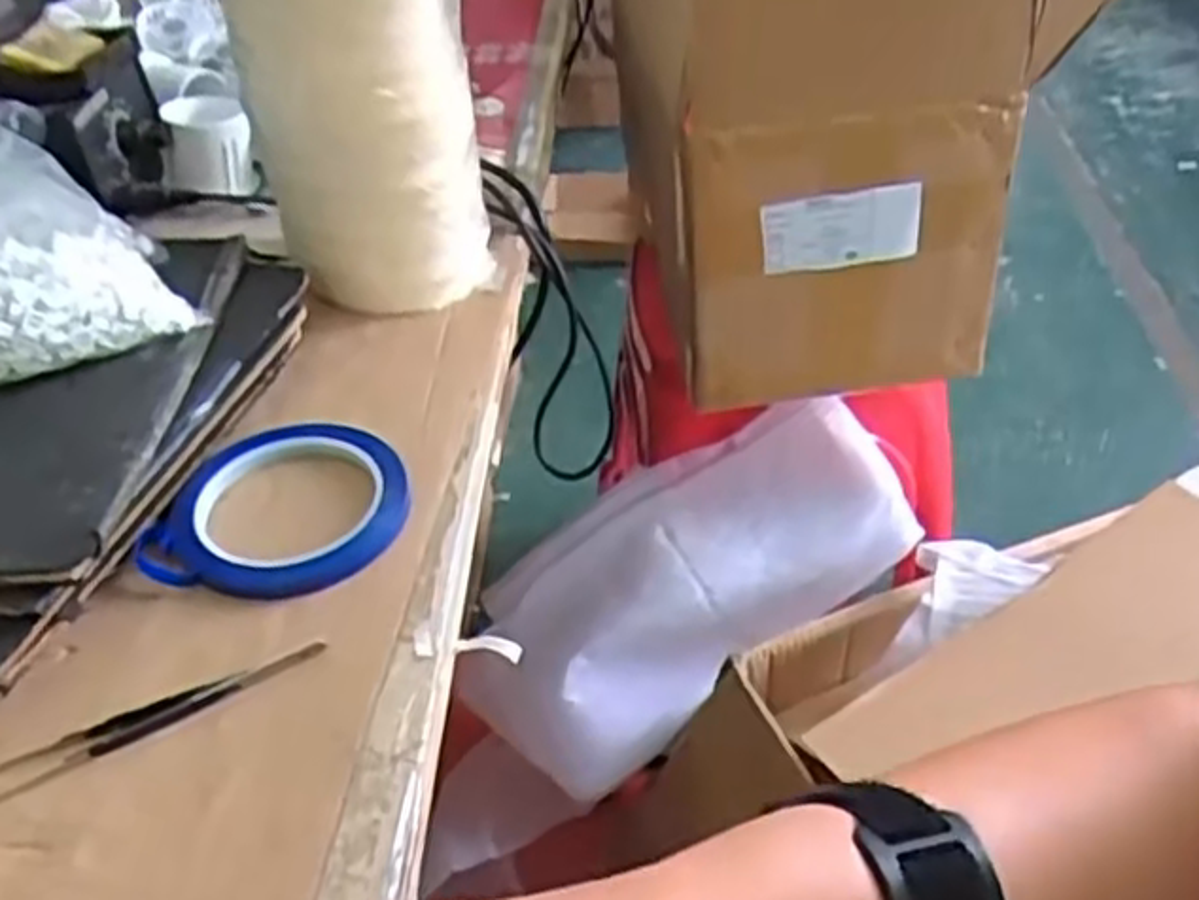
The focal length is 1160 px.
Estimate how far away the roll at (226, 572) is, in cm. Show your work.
Opposite edges: (142, 534), (401, 532)
Actual size ≈ 11.4 cm
Apparent size = √((401 − 142)² + (534 − 532)²) = 259 px
Distance = focal length × actual size / apparent size = 1160 × 11.4 / 259 = 51.1 cm
